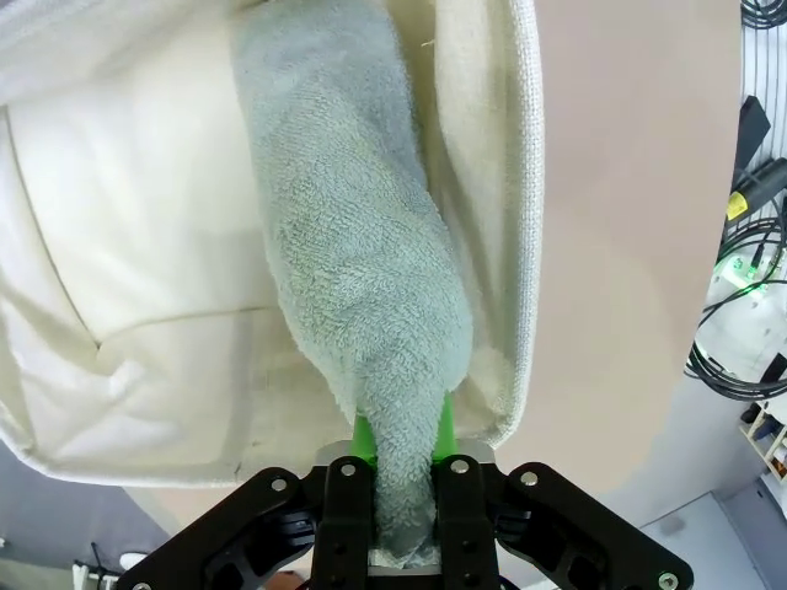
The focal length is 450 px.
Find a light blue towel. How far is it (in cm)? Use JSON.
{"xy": [364, 267], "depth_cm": 14.5}
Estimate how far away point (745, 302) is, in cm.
47.5
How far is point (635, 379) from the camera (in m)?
0.411
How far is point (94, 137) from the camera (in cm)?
20.4
